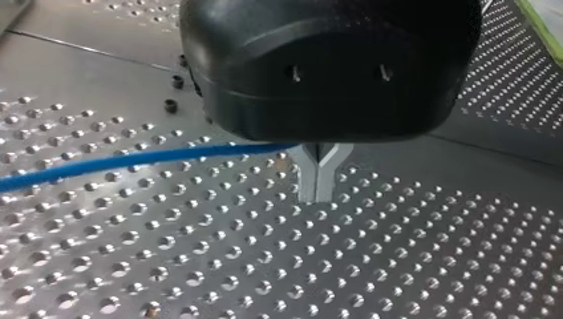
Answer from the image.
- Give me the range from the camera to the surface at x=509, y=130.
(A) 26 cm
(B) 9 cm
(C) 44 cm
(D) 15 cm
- C
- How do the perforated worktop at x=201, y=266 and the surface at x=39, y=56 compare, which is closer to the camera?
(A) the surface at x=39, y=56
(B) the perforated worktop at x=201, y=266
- B
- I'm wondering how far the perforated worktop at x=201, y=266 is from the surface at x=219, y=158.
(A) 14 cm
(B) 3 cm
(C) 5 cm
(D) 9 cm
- D
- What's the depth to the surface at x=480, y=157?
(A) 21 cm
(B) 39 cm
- B
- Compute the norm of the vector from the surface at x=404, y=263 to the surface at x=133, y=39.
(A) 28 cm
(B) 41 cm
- A
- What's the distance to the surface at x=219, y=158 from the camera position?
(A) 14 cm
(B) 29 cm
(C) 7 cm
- B
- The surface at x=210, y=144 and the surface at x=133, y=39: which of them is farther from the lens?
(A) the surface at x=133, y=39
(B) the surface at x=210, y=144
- A
